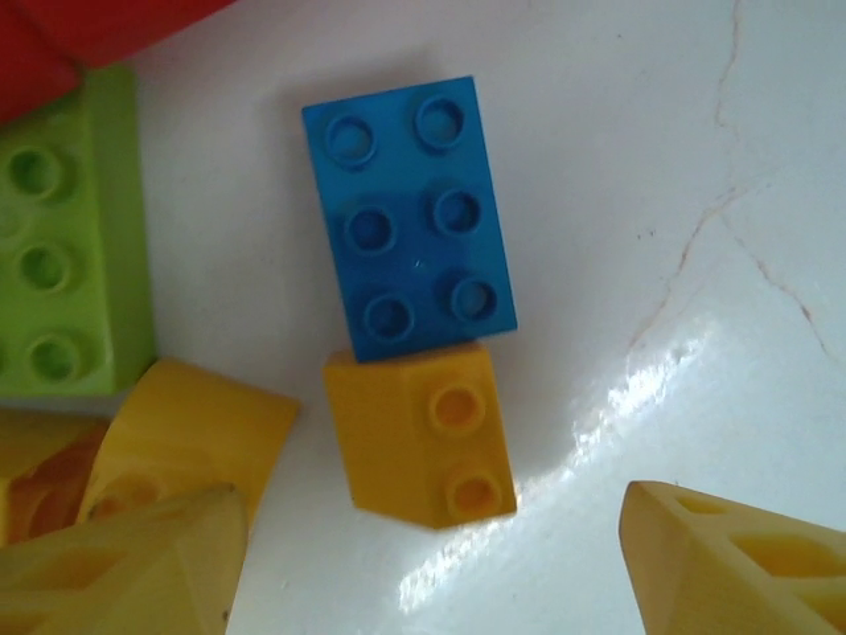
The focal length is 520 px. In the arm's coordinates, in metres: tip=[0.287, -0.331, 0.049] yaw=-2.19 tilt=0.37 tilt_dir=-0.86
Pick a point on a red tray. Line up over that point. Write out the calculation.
Red tray: at (79, 33)
Where the gripper would land: (432, 510)
Error right in the picture ≈ -0.052 m
Error up in the picture ≈ 0.080 m
Picture right, in the arm's axes = (cos(yaw), sin(yaw)) = (cos(-2.19), sin(-2.19)) = (-0.580, -0.814)
Picture up, in the arm's axes = (-sin(yaw), cos(yaw)) = (0.814, -0.580)
Move = error right · picture right + error up · picture up = -0.052 · (-0.580, -0.814) + 0.080 · (0.814, -0.580) = (0.095, -0.004) m
Goal = tip + move = (0.287, -0.331) + (0.095, -0.004) = (0.382, -0.335) m
Distance to move = √(0.095² + (-0.004)²) = 0.095 m
Lined up already (within 0.02 m)? 0.095 ≥ 0.02, so no
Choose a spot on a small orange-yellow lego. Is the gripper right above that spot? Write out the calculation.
Small orange-yellow lego: at (427, 437)
Where the gripper would land: (432, 510)
Error right in the picture ≈ -0.001 m
Error up in the picture ≈ 0.014 m
Picture right, in the arm's axes = (cos(yaw), sin(yaw)) = (cos(-2.19), sin(-2.19)) = (-0.580, -0.814)
Picture up, in the arm's axes = (-sin(yaw), cos(yaw)) = (0.814, -0.580)
Move = error right · picture right + error up · picture up = -0.001 · (-0.580, -0.814) + 0.014 · (0.814, -0.580) = (0.012, -0.007) m
Goal = tip + move = (0.287, -0.331) + (0.012, -0.007) = (0.299, -0.338) m
Distance to move = √(0.012² + (-0.007)²) = 0.014 m
Lined up (within 0.02 m)? 0.014 < 0.02, so yes
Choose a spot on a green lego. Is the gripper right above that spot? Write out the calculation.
Green lego: at (66, 252)
Where the gripper would land: (432, 510)
Error right in the picture ≈ -0.064 m
Error up in the picture ≈ 0.048 m
Picture right, in the arm's axes = (cos(yaw), sin(yaw)) = (cos(-2.19), sin(-2.19)) = (-0.580, -0.814)
Picture up, in the arm's axes = (-sin(yaw), cos(yaw)) = (0.814, -0.580)
Move = error right · picture right + error up · picture up = -0.064 · (-0.580, -0.814) + 0.048 · (0.814, -0.580) = (0.076, 0.024) m
Goal = tip + move = (0.287, -0.331) + (0.076, 0.024) = (0.363, -0.307) m
Distance to move = √(0.076² + 0.024²) = 0.080 m
Lined up (within 0.02 m)? 0.080 ≥ 0.02, so no
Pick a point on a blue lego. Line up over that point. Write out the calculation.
Blue lego: at (407, 218)
Where the gripper would land: (432, 510)
Error right in the picture ≈ -0.003 m
Error up in the picture ≈ 0.053 m
Picture right, in the arm's axes = (cos(yaw), sin(yaw)) = (cos(-2.19), sin(-2.19)) = (-0.580, -0.814)
Picture up, in the arm's axes = (-sin(yaw), cos(yaw)) = (0.814, -0.580)
Move = error right · picture right + error up · picture up = -0.003 · (-0.580, -0.814) + 0.053 · (0.814, -0.580) = (0.045, -0.028) m
Goal = tip + move = (0.287, -0.331) + (0.045, -0.028) = (0.332, -0.359) m
Distance to move = √(0.045² + (-0.028)²) = 0.053 m
Lined up already (within 0.02 m)? 0.053 ≥ 0.02, so no
